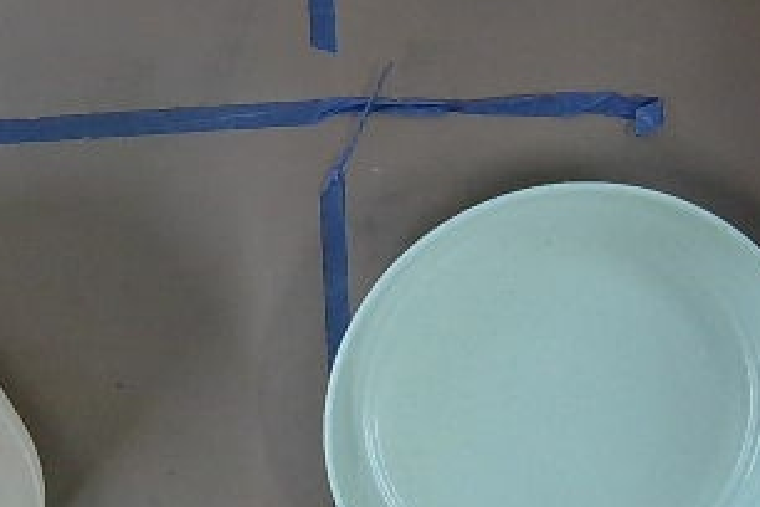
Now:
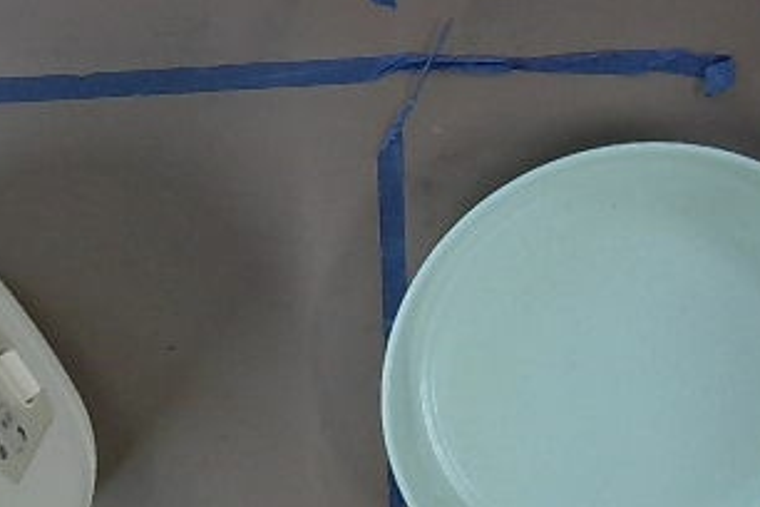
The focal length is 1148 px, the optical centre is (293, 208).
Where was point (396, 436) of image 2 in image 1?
[339, 469]
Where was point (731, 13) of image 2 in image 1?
[658, 58]
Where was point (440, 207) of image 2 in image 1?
[381, 245]
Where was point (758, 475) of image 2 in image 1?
[693, 505]
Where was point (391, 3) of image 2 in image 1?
[332, 48]
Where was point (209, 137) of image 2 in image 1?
[156, 179]
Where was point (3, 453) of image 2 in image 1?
out of view
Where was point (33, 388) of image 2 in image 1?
out of view
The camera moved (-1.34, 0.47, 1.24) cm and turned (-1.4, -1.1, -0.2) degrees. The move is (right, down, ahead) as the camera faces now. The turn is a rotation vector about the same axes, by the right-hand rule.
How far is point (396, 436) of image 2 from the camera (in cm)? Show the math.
In image 1: (339, 469)
Lens distortion: small
Without the rotation = (339, 469) rotated by (1.4, 1.1, 0.2) degrees = (360, 440)
Disparity in x = 360 - 396 = -36 px
Pixels from centre = 360 - 293 = 67 px
Depth = (focal length × move right - pixels from centre × move ahead) / disparity = (1148 × (-1.34) - 67 × 1.24) / (-36) = (-1538.32 - 83.08) / (-36) = -1621.4 / (-36) = 45.0 cm
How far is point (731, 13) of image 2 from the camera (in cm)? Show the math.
In image 1: (658, 58)
Lens distortion: small
Without the rotation = (658, 58) rotated by (1.4, 1.1, 0.2) degrees = (684, 30)
Disparity in x = 684 - 731 = -47 px
Pixels from centre = 684 - 293 = 391 px
Depth = (focal length × move right - pixels from centre × move ahead) / disparity = (1148 × (-1.34) - 391 × 1.24) / (-47) = (-1538.32 - 484.84) / (-47) = -2023.16 / (-47) = 43.0 cm
